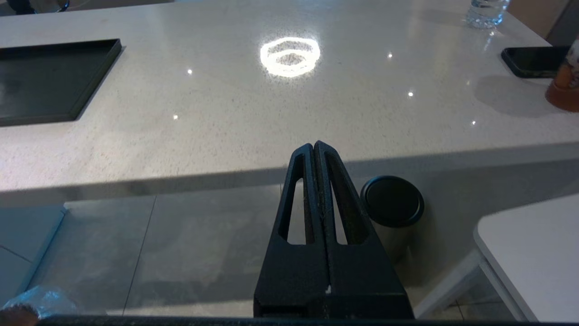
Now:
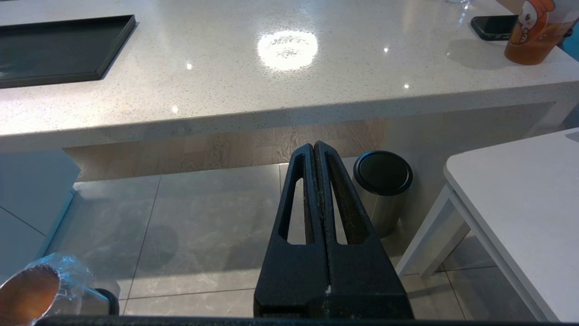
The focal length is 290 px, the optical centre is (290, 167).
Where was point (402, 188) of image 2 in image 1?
[413, 219]
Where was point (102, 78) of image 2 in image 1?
[77, 118]
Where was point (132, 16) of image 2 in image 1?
[117, 40]
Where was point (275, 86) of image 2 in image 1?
[277, 135]
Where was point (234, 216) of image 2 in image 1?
[232, 240]
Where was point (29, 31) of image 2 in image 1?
[2, 56]
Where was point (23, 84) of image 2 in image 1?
out of view
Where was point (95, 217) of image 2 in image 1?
[86, 238]
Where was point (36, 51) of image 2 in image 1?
[7, 81]
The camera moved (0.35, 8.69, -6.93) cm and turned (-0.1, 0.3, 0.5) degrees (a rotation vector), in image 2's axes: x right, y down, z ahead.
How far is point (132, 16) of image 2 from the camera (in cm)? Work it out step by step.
Match in image 1: (117, 40)
Lens distortion: small
Without the rotation = (117, 40) rotated by (0.1, -0.3, -0.5) degrees = (114, 41)
Disparity in y = 41 - 16 = 25 px
Pixels from centre = 41 - 167 = -126 px
Depth = (focal length * move down - pixels from centre * move ahead) / disparity = (290 * 8.69 - (-126) * (-6.93)) / 25 = (2520.1 - 873.18) / 25 = 1646.92 / 25 = 65.9 cm
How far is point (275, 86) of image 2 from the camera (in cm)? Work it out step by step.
Match in image 1: (277, 135)
Lens distortion: small
Without the rotation = (277, 135) rotated by (0.1, -0.3, -0.5) degrees = (275, 135)
Disparity in y = 135 - 86 = 49 px
Pixels from centre = 135 - 167 = -32 px
Depth = (focal length * move down - pixels from centre * move ahead) / disparity = (290 * 8.69 - (-32) * (-6.93)) / 49 = (2520.1 - 221.76) / 49 = 2298.34 / 49 = 46.9 cm
